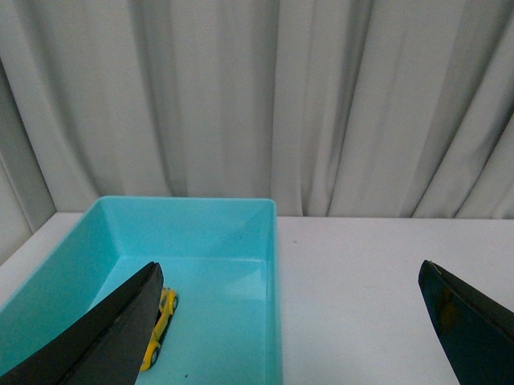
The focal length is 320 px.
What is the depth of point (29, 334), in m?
0.295
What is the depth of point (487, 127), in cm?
44.7
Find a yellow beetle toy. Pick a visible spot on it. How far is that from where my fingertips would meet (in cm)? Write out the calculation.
Where the fingertips would meet: at (284, 264), depth ≈ 10.2 cm
Yellow beetle toy: at (161, 329), depth ≈ 35.1 cm
Ahead = object depth - fingertip depth = 35.1 - 10.2 = 24.9 cm
Right of the fingertips ≈ -11.3 cm
Down from the fingertips ≈ 12.4 cm
Distance = √(ahead² + right² + down²) = √(24.9² + (-11.3)² + 12.4²) = 30.0 cm
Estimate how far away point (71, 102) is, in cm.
45.1
